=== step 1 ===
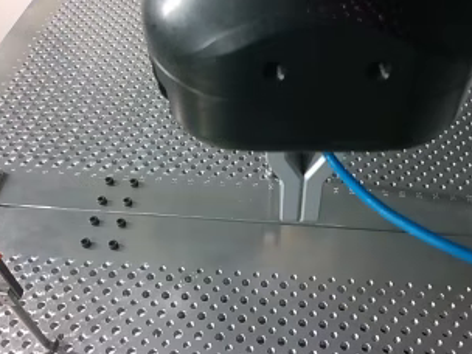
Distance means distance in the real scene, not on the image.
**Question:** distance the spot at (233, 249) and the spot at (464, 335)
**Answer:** 0.248 m.

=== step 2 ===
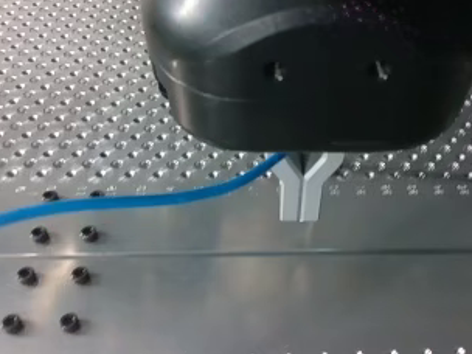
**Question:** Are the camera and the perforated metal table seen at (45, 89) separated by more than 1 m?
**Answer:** No.

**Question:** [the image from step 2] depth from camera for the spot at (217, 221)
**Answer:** 0.321 m.

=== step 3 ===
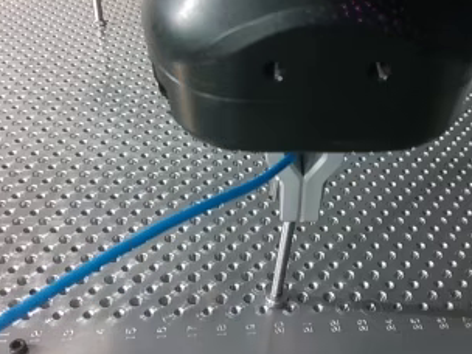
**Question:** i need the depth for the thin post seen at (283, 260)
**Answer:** 0.311 m.

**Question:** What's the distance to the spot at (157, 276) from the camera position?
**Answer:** 0.353 m.

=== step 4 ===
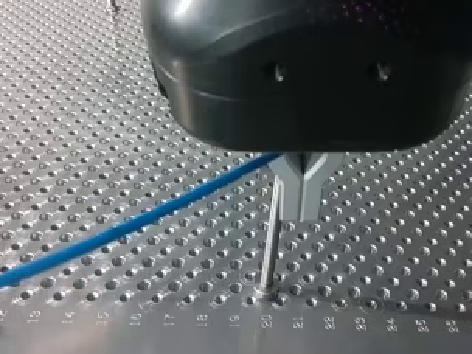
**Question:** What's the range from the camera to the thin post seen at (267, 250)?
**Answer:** 0.285 m.

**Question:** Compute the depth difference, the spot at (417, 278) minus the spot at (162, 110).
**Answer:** -0.158 m.

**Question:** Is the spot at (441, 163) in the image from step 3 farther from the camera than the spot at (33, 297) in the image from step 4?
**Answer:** Yes.

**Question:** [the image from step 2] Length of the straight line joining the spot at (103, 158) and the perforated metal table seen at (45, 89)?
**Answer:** 0.105 m.

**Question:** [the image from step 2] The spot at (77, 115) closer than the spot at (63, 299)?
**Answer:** No.

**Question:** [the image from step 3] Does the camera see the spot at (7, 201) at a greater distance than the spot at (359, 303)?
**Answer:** Yes.

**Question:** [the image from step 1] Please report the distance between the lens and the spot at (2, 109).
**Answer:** 0.683 m.

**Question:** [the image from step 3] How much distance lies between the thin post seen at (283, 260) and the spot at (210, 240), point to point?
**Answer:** 0.089 m.

